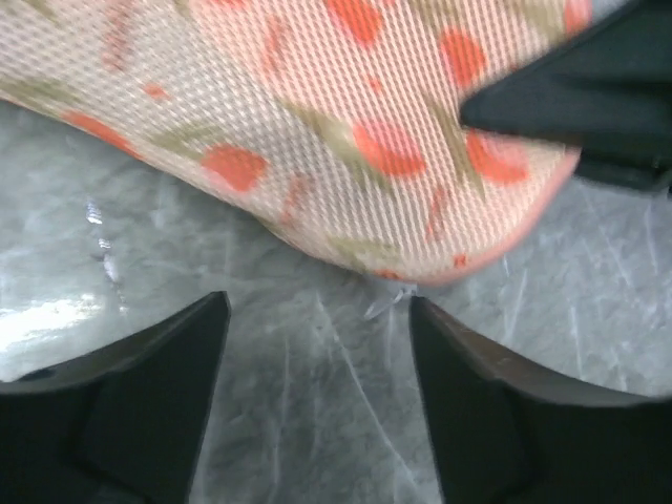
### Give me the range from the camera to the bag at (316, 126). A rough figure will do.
0.15 m.

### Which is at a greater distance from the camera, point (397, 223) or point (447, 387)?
Point (397, 223).

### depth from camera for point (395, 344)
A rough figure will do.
0.20 m.

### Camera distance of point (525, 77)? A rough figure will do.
0.16 m.

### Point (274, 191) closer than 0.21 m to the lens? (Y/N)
Y.

